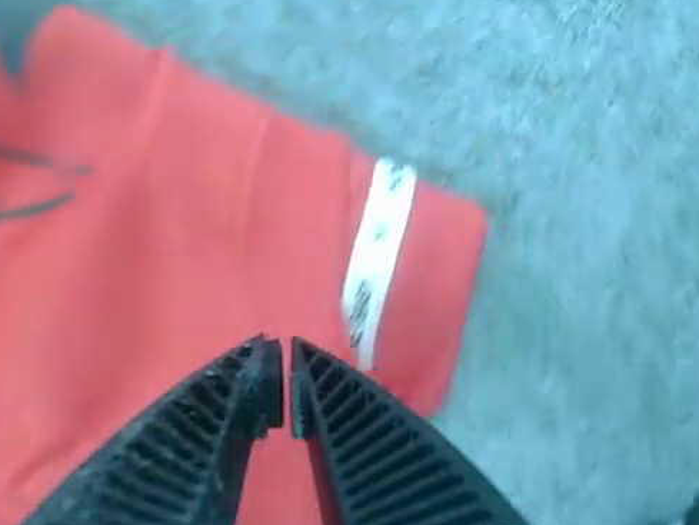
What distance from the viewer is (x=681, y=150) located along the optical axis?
0.188 metres

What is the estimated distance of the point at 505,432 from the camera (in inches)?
7.55

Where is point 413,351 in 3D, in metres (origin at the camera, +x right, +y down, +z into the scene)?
(0.018, 0.025, 0.182)

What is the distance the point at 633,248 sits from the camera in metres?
0.190

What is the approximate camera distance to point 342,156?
174mm

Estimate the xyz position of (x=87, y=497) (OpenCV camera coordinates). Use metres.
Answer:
(-0.035, 0.032, 0.086)

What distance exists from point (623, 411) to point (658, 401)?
0.011 metres

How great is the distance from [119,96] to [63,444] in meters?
0.094

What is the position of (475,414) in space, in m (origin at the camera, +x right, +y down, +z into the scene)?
(0.037, 0.045, 0.190)

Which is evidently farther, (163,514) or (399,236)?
(399,236)

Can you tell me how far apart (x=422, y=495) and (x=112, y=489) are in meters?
0.043

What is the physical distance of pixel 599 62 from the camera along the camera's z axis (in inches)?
7.16

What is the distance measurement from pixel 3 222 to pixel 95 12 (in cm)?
5.9

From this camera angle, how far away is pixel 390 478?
0.300ft

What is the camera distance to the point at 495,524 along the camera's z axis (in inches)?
3.32

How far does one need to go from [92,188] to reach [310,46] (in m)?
0.069

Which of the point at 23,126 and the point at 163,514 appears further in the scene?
the point at 23,126

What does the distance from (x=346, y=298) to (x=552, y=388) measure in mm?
69

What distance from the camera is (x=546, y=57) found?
18.0 centimetres

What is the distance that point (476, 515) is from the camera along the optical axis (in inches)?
3.40
